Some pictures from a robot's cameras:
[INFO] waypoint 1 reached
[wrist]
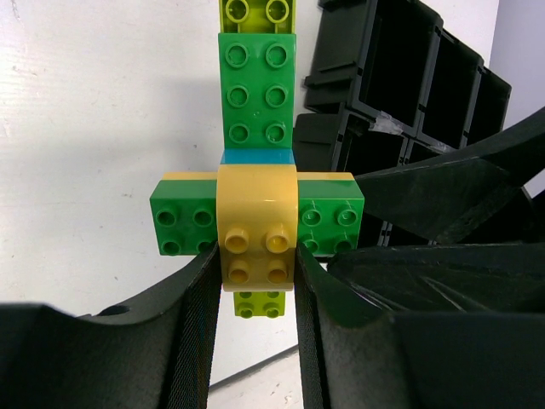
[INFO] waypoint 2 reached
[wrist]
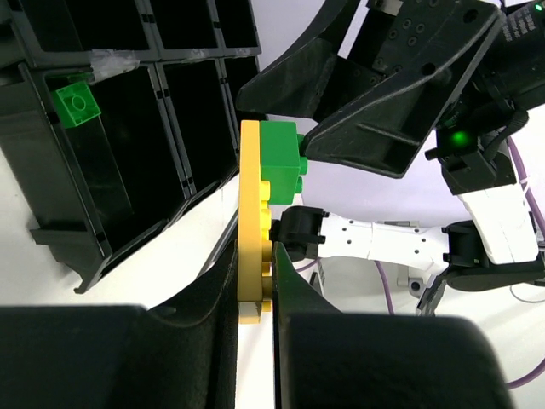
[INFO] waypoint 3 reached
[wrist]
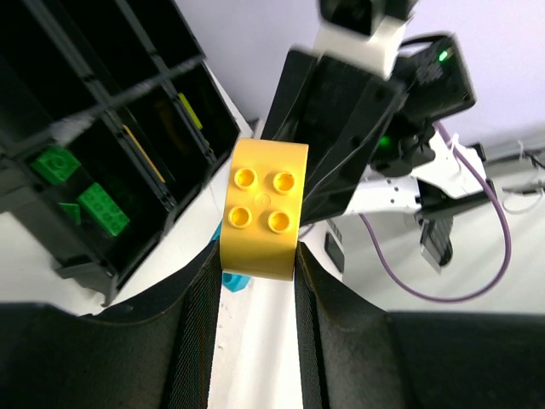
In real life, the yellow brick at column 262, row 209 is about 2 in long.
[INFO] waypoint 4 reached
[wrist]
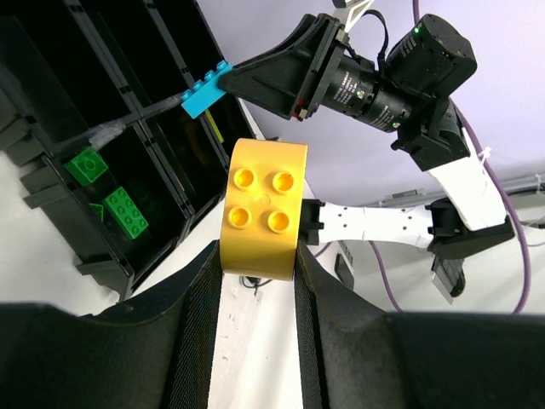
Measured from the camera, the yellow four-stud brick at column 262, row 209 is 5 in away.
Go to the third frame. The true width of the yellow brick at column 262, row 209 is 1 in.
